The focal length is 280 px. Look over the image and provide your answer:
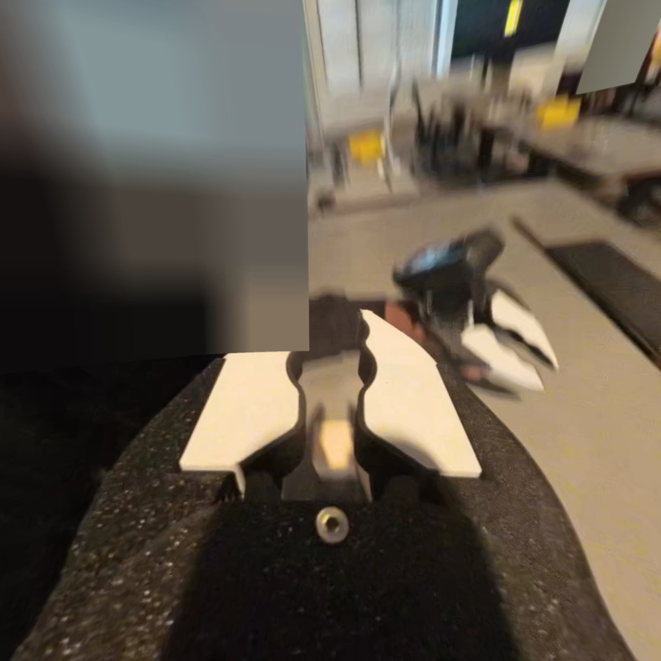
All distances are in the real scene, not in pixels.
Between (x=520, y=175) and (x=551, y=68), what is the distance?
381.4 cm

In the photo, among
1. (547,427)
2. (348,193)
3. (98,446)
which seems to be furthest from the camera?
(348,193)

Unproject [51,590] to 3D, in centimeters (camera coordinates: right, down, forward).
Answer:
(-18.3, 17.1, 18.2)

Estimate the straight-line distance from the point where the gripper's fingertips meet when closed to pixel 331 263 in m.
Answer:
0.441

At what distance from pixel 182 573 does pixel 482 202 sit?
31.38 inches

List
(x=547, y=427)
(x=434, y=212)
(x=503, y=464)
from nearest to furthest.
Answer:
1. (x=503, y=464)
2. (x=547, y=427)
3. (x=434, y=212)

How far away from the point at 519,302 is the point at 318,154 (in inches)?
188.37

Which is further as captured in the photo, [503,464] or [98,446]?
[98,446]

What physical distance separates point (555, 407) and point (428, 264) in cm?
22.1

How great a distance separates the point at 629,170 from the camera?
5.402 feet

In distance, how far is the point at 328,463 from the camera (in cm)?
28.7

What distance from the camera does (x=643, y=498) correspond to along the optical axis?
240 mm

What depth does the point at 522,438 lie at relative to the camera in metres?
0.287

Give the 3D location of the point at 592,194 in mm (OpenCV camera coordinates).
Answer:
(1734, -902, 1836)

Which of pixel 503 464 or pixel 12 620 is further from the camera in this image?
pixel 12 620

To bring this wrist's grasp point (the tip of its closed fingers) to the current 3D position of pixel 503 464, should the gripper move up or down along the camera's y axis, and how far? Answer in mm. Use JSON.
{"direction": "down", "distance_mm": 41}

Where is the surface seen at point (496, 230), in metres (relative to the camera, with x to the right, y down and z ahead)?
(0.339, -0.204, 0.565)

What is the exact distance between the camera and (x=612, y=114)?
3.053m

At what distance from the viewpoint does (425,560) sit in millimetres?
45

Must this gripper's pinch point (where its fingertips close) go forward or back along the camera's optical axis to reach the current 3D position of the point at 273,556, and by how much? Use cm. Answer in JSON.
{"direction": "back", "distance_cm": 9.8}

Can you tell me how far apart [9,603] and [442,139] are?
189.74 inches

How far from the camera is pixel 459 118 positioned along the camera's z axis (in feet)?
11.955

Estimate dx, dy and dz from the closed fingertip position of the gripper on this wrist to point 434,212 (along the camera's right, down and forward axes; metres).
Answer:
(0.247, -0.269, 0.512)

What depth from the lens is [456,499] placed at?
56 mm

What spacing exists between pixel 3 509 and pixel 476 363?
14.35 inches

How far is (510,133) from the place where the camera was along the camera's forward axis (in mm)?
2494

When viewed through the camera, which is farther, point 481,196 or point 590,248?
point 481,196
